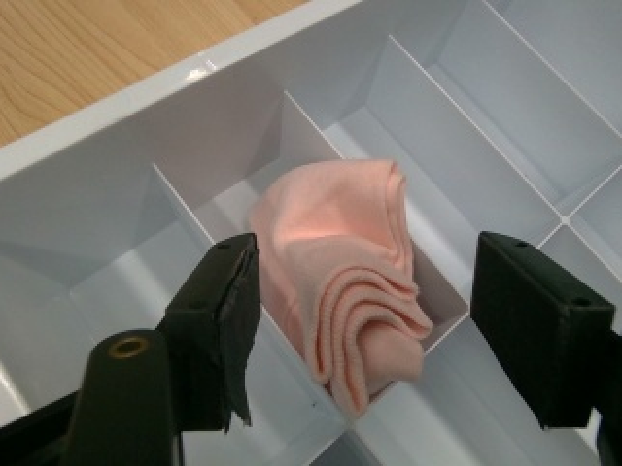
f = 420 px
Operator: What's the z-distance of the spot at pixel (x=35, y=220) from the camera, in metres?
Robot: It's about 0.135 m away.
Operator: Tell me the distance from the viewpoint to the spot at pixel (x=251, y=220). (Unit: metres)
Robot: That's 0.186 m.
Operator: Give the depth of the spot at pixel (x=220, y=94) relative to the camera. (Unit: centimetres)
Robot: Approximately 14.5 cm.
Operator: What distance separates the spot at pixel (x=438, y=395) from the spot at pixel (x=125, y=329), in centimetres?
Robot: 13.7 cm or so.
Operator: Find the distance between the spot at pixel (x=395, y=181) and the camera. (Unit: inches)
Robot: 5.7 in, roughly.
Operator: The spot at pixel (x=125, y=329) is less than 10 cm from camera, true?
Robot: No.
